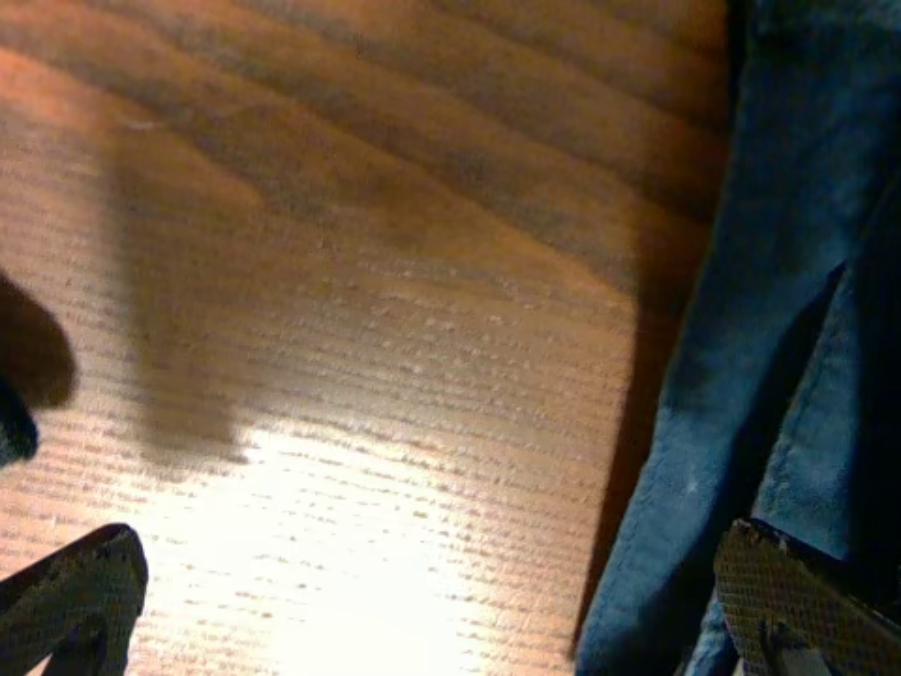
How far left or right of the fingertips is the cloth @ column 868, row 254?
Right 8.5 cm
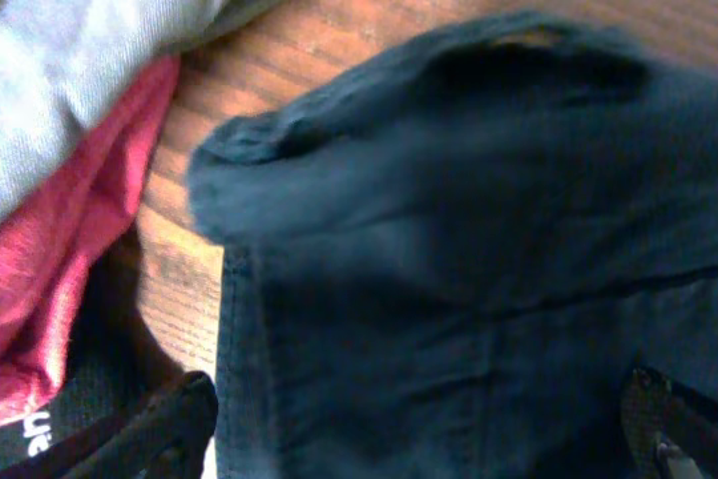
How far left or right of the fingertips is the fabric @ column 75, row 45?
Left 6.3 cm
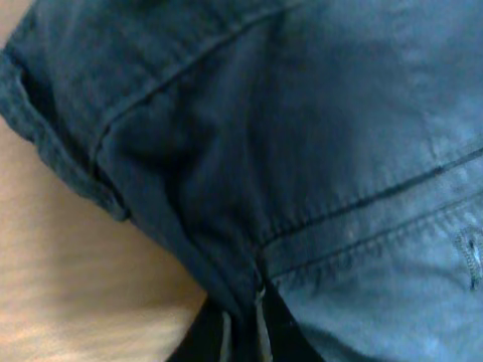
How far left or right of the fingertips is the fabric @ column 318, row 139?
Right 2.8 cm
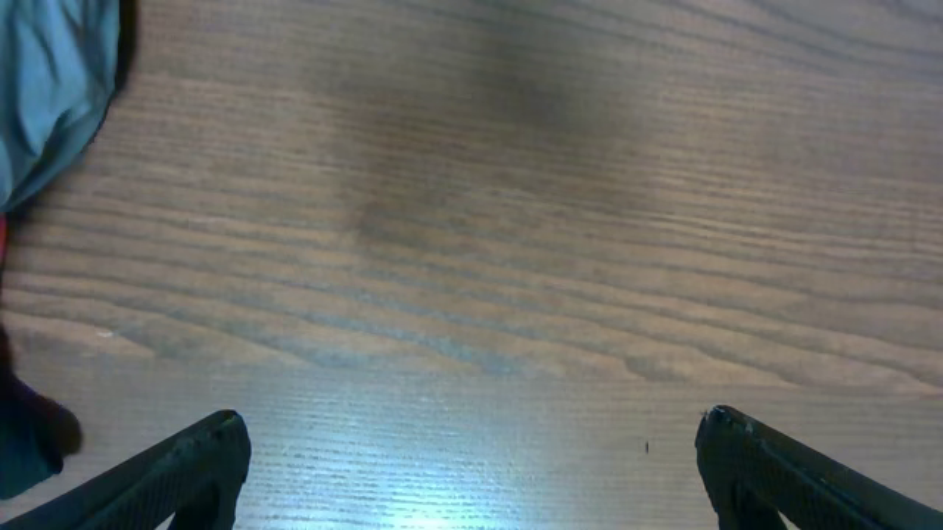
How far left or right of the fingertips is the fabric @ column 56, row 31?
Left 17.7 cm
